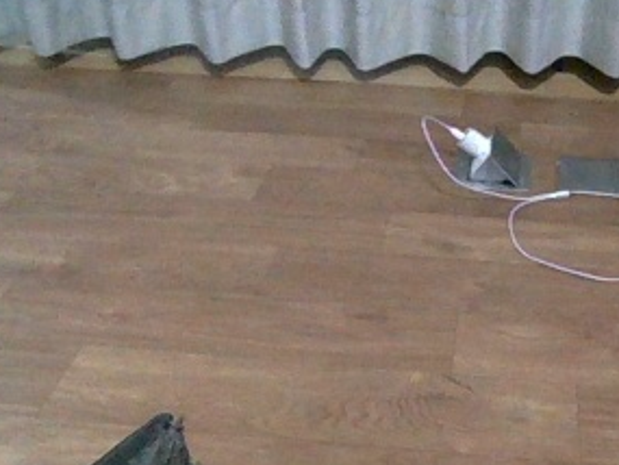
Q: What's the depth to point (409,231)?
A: Looks like 121 centimetres.
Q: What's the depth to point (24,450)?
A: Looks like 90 centimetres.
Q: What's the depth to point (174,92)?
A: Looks like 168 centimetres.
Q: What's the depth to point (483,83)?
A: Looks like 167 centimetres.
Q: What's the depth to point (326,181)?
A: Looks like 135 centimetres.
